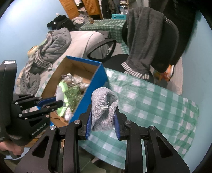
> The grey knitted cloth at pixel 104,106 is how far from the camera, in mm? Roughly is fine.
about 101 millimeters
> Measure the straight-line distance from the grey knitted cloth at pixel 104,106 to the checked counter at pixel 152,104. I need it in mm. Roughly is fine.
about 276 millimeters
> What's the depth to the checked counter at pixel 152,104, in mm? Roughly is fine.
about 283 millimeters
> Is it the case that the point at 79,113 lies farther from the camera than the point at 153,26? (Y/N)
N
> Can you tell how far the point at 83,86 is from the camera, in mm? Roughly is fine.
about 353 millimeters
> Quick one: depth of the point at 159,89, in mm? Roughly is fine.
about 295 millimeters
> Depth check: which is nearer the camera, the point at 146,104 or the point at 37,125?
the point at 37,125
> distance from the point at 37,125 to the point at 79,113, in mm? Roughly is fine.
about 188 millimeters
